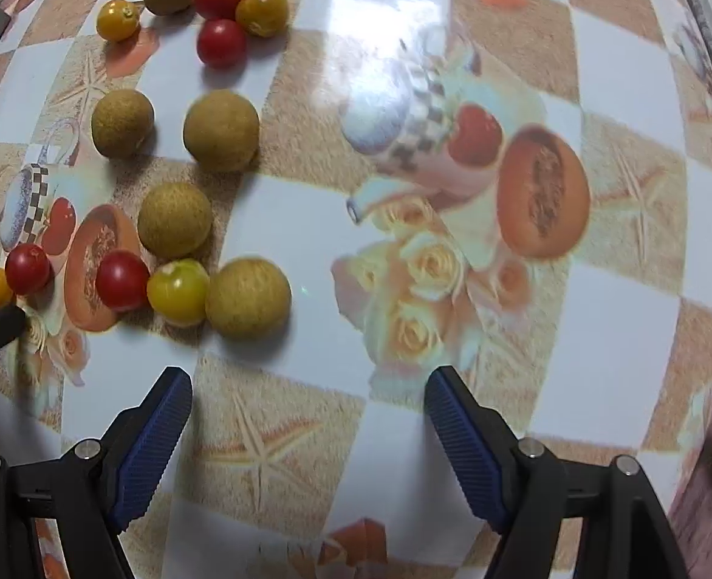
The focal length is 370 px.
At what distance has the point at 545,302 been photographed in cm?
12.5

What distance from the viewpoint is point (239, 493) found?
0.413 feet

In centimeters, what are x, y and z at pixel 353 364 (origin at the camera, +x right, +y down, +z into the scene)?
(-0.1, 2.6, 12.6)

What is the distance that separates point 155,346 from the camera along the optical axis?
0.413 feet

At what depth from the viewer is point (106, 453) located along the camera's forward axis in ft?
0.203

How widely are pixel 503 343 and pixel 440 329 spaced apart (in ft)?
0.080

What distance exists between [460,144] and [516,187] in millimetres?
26

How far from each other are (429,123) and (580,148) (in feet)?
0.215

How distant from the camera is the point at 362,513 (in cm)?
12.6

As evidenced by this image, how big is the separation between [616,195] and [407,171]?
3.57 inches

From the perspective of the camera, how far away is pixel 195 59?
12.6cm

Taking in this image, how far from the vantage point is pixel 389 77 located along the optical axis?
0.126 metres

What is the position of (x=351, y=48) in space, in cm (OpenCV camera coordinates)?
(0.1, -9.4, 12.6)

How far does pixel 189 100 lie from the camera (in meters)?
0.126

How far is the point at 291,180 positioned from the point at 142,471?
0.102m

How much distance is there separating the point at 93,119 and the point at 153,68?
41 millimetres

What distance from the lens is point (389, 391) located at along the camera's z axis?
0.413ft

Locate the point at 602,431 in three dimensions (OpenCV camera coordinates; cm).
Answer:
(10.4, 5.8, 12.3)
